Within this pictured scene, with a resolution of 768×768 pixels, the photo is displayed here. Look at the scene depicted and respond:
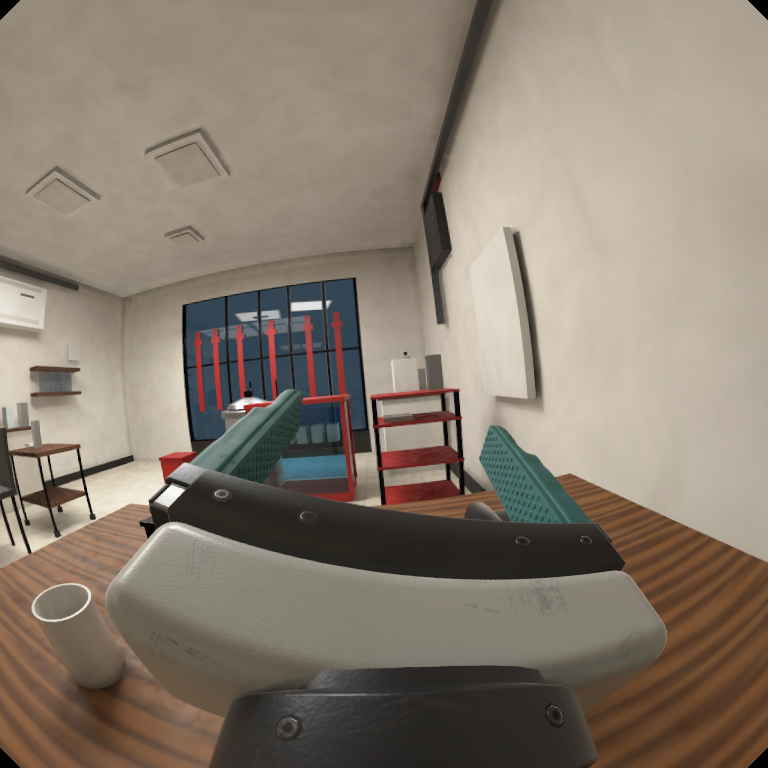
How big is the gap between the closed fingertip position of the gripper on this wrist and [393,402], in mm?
3312

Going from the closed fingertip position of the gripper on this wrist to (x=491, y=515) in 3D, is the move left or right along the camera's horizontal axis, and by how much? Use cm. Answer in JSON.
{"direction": "right", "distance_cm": 4.9}

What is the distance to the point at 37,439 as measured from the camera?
155.9 cm

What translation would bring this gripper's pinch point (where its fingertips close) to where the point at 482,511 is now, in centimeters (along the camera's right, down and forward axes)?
(4.6, 4.2, -3.0)

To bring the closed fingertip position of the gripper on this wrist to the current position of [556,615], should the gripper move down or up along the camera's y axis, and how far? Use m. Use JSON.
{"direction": "down", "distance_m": 0.017}

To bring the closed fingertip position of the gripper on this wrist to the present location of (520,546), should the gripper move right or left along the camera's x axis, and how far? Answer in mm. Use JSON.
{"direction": "right", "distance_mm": 26}

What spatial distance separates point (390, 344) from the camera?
4.79m

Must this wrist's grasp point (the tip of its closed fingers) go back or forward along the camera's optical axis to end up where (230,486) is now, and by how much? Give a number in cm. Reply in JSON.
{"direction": "back", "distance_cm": 11.7}

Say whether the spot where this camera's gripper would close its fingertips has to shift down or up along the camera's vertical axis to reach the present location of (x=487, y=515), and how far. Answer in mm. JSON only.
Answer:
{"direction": "down", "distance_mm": 42}

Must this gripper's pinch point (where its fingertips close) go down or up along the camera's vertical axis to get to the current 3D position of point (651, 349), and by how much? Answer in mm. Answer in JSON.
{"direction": "up", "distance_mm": 128}

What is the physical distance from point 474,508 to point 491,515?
15 millimetres

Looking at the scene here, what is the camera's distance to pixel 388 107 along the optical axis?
72.08 inches

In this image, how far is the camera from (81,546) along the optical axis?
0.39 meters

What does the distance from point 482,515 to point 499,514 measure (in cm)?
4.3

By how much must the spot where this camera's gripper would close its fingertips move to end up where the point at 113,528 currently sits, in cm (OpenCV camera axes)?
(-64.8, 31.7, 32.4)

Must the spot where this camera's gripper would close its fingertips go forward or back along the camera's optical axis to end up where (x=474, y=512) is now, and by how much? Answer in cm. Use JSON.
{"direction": "back", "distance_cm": 2.6}

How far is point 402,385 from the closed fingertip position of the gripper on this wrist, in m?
3.52

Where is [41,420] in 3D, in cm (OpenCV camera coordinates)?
(-483.7, 51.5, 260.1)

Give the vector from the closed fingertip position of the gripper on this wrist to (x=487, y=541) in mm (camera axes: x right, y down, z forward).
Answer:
(18, 11, -119)
